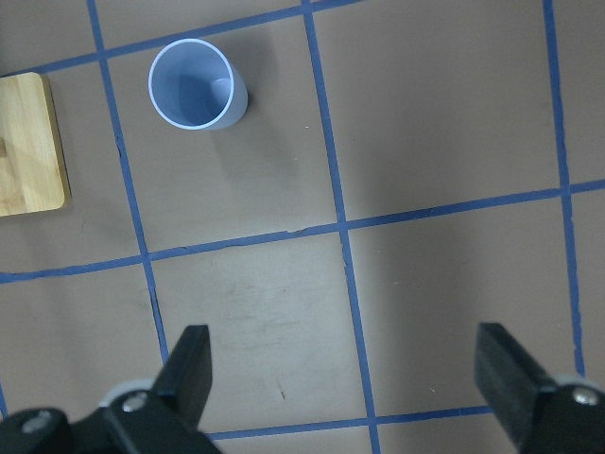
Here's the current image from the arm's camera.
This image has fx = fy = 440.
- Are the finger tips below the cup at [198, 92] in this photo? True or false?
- True.
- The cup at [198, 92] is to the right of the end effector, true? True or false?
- False.
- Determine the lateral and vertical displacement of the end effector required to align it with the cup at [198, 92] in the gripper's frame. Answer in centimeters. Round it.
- Left 14 cm, up 11 cm.
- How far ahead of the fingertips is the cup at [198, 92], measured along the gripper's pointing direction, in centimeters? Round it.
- 35 cm.
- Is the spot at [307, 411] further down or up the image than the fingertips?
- Down.
